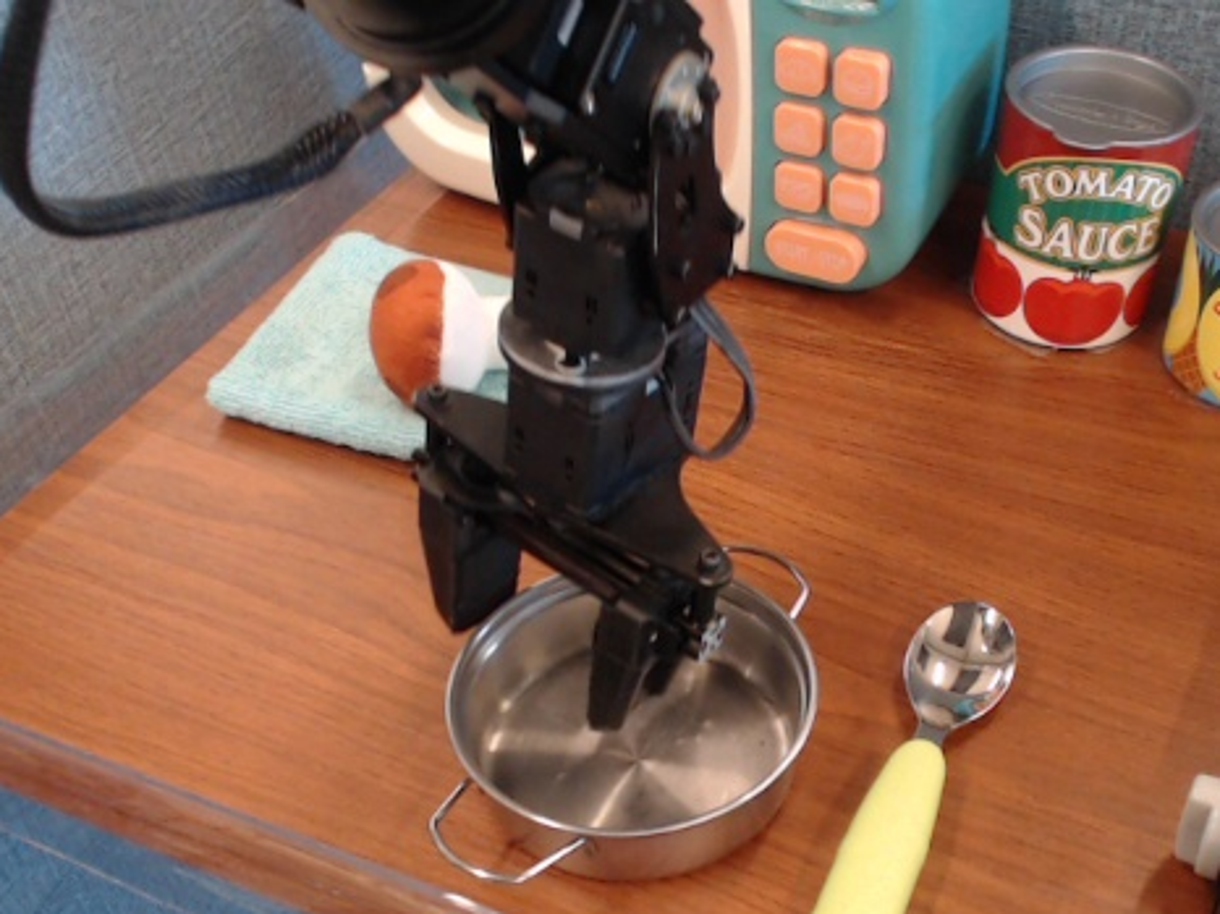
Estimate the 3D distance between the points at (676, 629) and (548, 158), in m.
0.117
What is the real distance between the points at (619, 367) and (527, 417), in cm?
3.3
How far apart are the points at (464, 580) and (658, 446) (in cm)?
7.6
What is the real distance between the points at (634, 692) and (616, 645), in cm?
1.4
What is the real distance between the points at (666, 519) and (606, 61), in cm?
13.0
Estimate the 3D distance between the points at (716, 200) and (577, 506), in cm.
8.2
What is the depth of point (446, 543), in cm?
42.6
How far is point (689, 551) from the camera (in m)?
0.390
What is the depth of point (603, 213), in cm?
34.6
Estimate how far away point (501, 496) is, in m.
0.422
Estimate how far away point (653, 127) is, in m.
0.318
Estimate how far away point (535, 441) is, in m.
0.387
